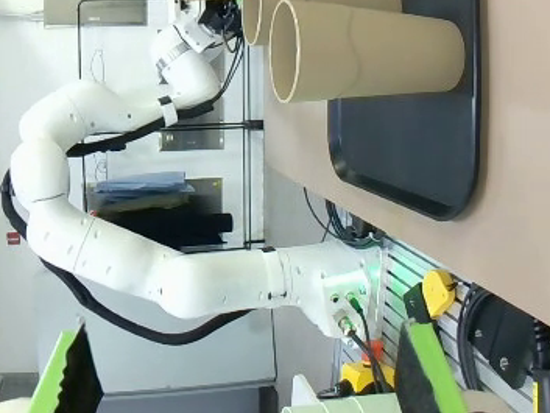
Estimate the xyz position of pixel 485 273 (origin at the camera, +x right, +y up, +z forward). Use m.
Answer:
(0.182, -0.059, 0.465)

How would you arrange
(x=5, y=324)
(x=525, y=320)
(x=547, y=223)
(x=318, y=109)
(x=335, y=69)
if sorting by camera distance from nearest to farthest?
(x=547, y=223), (x=335, y=69), (x=525, y=320), (x=318, y=109), (x=5, y=324)

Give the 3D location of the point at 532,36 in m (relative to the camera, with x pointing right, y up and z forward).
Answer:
(0.194, 0.125, 0.382)

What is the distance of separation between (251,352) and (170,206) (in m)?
1.449

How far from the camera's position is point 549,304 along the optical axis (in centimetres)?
38.7

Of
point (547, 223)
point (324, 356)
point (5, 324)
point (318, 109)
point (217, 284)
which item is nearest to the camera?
point (547, 223)

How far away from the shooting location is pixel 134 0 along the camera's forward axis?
397.7cm

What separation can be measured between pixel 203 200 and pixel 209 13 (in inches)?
127.01

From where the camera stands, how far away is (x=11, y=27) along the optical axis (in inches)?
150.05

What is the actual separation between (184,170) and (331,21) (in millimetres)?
3845

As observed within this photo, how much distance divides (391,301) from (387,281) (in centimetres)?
3.6

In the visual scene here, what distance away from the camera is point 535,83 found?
1.265 ft

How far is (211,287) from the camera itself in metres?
0.934

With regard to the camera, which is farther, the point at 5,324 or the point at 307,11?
the point at 5,324

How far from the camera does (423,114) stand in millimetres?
544

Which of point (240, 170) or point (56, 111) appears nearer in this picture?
point (56, 111)

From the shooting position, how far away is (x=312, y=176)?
0.883 meters

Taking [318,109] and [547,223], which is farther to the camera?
[318,109]

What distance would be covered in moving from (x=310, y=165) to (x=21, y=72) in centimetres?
369.4

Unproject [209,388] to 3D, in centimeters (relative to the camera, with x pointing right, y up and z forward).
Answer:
(-55.2, -158.4, 471.3)

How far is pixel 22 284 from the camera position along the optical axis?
4.091 metres

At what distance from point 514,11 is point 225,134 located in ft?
12.771

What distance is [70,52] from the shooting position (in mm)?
3937
